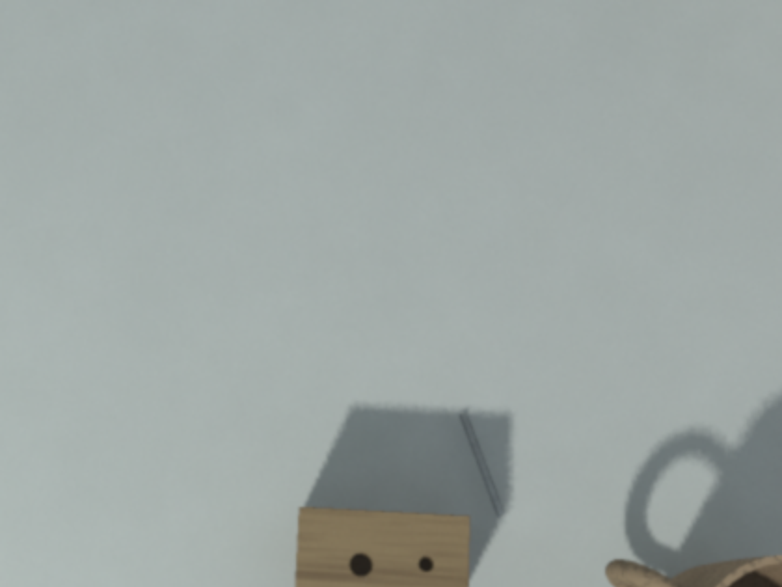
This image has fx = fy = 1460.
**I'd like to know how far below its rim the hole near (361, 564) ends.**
1.7 cm.

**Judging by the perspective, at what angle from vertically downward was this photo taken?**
11°.

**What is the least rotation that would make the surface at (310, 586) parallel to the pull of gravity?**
90°.

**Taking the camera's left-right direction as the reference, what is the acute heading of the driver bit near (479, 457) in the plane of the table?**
70°.

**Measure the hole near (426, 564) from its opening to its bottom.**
1.4 cm.

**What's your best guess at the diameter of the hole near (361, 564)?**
1.0 cm.

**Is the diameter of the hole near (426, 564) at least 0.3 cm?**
Yes.

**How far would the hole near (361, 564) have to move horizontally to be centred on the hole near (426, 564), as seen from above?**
2.9 cm.

